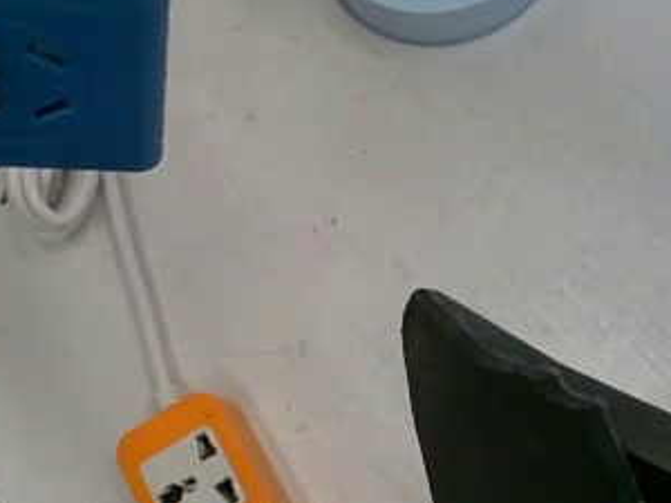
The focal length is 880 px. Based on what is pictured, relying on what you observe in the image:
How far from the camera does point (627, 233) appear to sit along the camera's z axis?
367mm

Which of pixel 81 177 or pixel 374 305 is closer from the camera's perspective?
pixel 374 305

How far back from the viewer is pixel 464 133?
1.281 feet

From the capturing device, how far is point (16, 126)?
0.164m

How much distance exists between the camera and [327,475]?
36.3cm

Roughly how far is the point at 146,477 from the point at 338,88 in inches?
7.57

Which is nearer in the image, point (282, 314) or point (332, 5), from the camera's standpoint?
point (282, 314)

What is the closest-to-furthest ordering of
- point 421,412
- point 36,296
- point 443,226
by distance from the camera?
point 421,412 < point 443,226 < point 36,296

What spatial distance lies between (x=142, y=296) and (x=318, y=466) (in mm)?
107

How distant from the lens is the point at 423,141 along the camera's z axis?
0.393m

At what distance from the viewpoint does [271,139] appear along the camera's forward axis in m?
0.407

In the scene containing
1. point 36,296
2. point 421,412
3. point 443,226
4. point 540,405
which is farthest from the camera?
point 36,296

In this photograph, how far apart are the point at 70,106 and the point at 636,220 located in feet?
0.867

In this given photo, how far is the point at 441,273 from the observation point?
14.81 inches

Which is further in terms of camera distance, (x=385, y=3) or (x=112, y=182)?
(x=112, y=182)

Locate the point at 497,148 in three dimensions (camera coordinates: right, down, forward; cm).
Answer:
(6.7, -4.4, 38.6)

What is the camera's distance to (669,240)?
363 millimetres

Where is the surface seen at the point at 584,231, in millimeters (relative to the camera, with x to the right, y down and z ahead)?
(98, -8, 370)

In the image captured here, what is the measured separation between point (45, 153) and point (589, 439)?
12.2 cm

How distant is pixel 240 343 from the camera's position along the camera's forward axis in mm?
384

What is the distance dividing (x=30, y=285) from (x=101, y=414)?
0.249 ft

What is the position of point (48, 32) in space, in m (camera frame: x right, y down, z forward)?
(-0.051, -0.039, 0.149)

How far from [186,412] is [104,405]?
0.059 meters
